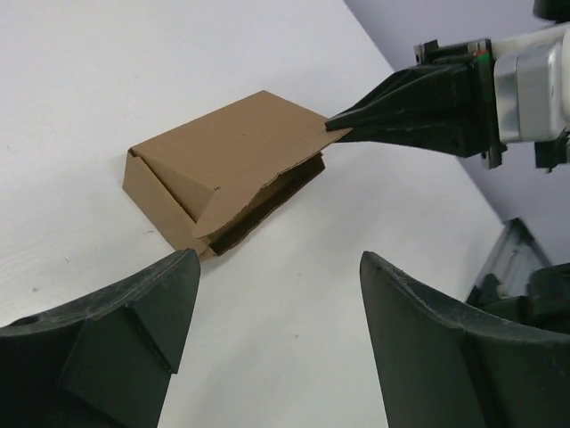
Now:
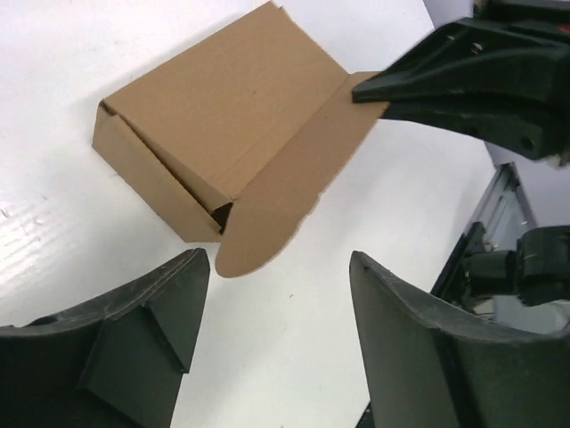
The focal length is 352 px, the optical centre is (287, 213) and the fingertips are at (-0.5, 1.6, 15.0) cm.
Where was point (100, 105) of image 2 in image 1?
[128, 151]
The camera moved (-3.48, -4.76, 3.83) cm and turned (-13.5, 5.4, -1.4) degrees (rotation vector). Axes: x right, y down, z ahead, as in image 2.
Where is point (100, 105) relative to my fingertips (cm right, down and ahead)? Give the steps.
Same point in image 1: (128, 151)
Lens distortion: small
Without the rotation = (128, 151) rotated by (13.5, -5.4, 1.4) degrees = (74, 49)
Parallax in y = 49 - 105 = -56 px
Pixels from centre = 49 - 213 = -164 px
Depth = (focal length * move down - pixels from centre * move ahead) / parallax = (352 * (-4.76) - (-164) * 3.83) / (-56) = (-1675.52 - (-628.12)) / (-56) = -1047.4 / (-56) = 18.7 cm
Right of the camera = (x - centre x) * depth / focal length = (100 - 287) * 18.7 / 352 = -9.9 cm
Down from the camera = (y - centre y) * depth / focal length = (105 - 213) * 18.7 / 352 = -5.7 cm
From the fingertips = (right, down, depth) - fingertips = (-9.9, -5.7, 18.7) - (-0.5, 1.6, 15.0) = (-9.4, -7.3, 3.7) cm
Between the fingers? no
